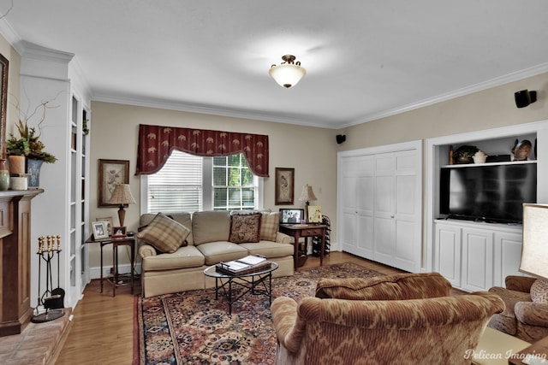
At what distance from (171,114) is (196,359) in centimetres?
346

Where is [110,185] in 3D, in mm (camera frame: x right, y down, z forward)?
(-2276, 48, 4184)

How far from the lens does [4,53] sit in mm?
2359

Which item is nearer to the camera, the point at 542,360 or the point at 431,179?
the point at 542,360

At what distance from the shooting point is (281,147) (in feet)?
17.9

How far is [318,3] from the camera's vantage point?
1.98 m

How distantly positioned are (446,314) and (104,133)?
4430 mm

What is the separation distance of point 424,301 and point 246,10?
2043 mm

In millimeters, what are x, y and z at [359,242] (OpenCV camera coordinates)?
(1574, 1107, 5539)

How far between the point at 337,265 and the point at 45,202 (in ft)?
13.1

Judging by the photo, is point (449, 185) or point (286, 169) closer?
point (449, 185)

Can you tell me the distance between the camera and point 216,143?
4832 mm

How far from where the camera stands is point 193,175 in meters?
4.79

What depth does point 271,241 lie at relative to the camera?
4594mm

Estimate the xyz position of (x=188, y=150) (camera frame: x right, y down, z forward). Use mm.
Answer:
(-1319, -504, 4641)

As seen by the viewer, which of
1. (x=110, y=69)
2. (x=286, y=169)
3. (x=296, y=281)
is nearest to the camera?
(x=110, y=69)

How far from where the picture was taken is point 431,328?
3.87 feet

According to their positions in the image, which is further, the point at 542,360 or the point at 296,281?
the point at 296,281

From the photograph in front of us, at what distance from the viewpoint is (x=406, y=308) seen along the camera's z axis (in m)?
1.14

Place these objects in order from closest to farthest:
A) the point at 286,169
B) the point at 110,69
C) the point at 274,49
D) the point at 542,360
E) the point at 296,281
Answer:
the point at 542,360 → the point at 274,49 → the point at 110,69 → the point at 296,281 → the point at 286,169

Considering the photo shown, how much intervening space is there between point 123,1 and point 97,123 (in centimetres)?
261

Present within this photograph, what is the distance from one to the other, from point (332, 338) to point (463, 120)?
144 inches

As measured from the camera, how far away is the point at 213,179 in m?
4.92
